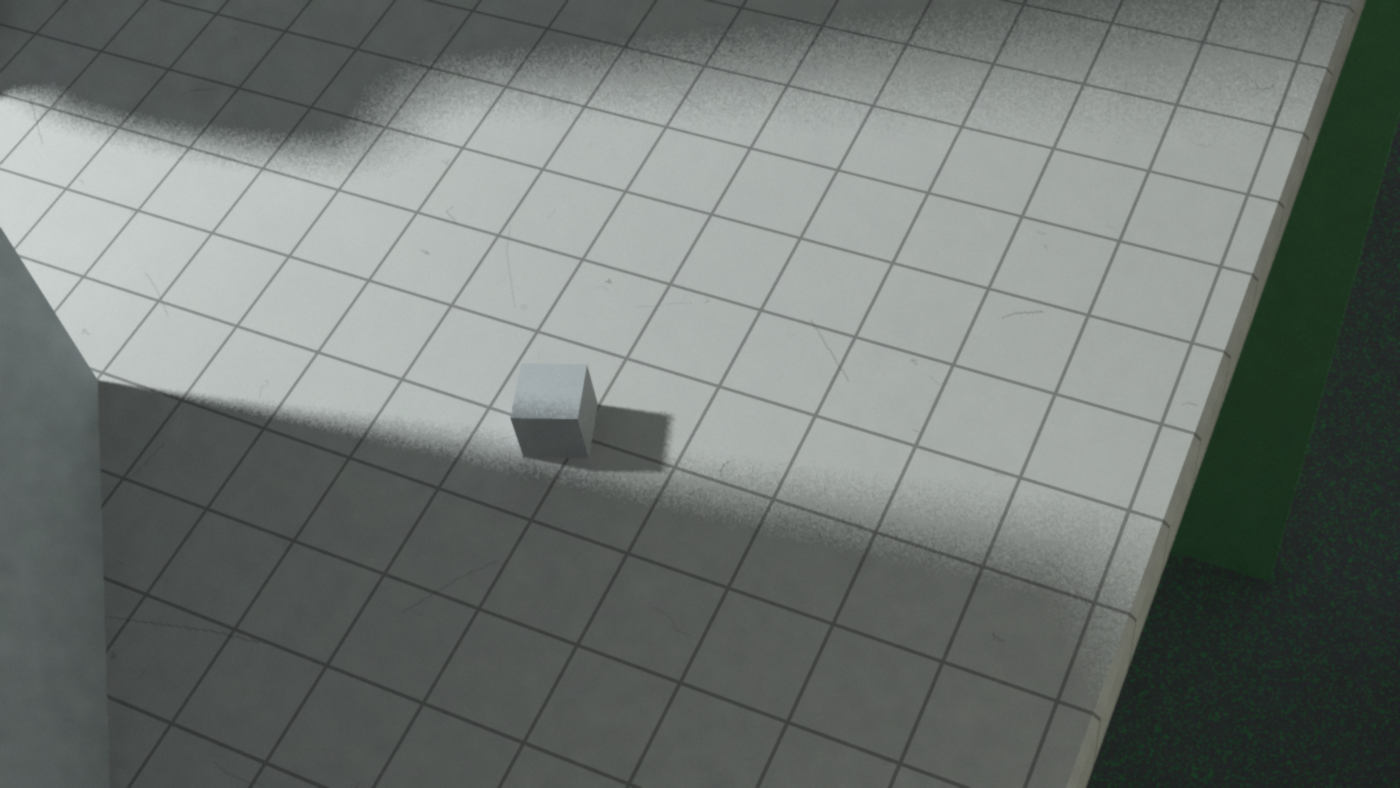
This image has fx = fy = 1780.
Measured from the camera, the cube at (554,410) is 48.2 centimetres away.
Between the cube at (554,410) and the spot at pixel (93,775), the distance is 14.9 centimetres.
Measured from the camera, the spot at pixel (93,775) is 44.0 centimetres away.
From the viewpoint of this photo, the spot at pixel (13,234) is 57.4 centimetres away.
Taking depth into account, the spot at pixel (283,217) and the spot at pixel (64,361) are 9.0 centimetres apart.
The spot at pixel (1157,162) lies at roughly 53.6 centimetres from the camera.
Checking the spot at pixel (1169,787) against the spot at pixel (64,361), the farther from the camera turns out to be the spot at pixel (1169,787).
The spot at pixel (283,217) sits 56.4 centimetres from the camera.
